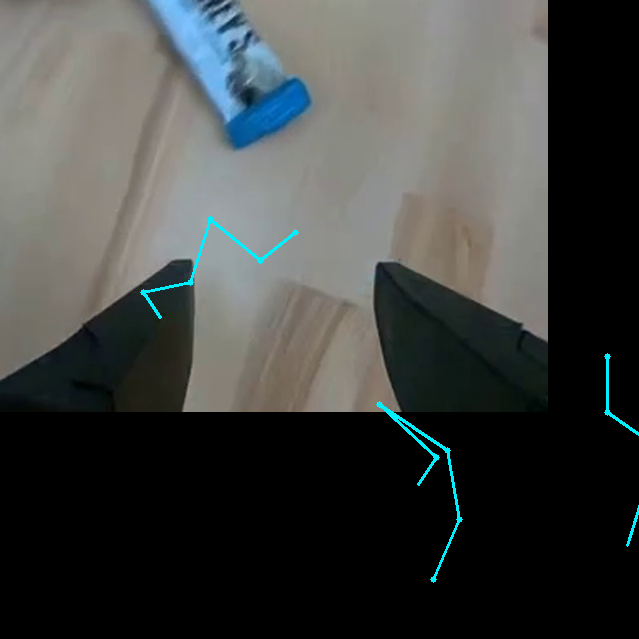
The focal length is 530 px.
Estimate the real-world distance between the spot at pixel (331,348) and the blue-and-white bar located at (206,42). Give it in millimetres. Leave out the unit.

118

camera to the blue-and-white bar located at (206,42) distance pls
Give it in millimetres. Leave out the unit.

182

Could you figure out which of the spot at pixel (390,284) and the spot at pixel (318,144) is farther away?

spot at pixel (318,144)

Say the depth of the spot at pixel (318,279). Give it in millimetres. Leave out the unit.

198

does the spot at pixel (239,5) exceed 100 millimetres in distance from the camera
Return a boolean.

True

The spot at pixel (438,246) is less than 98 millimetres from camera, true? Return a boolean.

False

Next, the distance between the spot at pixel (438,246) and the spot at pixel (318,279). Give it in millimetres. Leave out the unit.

53

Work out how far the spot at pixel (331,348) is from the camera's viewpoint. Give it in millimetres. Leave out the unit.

196

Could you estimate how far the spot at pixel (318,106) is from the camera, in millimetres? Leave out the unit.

208

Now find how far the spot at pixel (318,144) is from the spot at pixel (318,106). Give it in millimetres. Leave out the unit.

15

